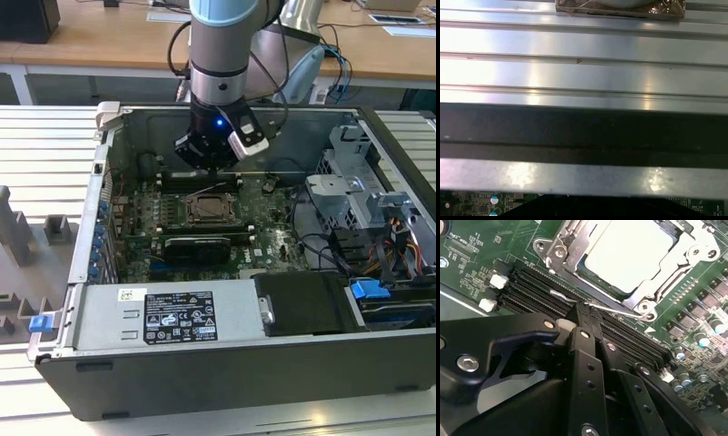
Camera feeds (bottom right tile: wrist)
the thin silvery locking lever at pixel column 616, row 310 distance from the cpu cover at pixel column 570, row 232:
66 millimetres
line length the spot at pixel column 502, row 425 to the spot at pixel column 484, row 246:
131 millimetres
farther of the spot at pixel column 529, row 423 and the cpu cover at pixel column 570, row 232:
the cpu cover at pixel column 570, row 232
range to the spot at pixel column 484, row 246:
154 millimetres
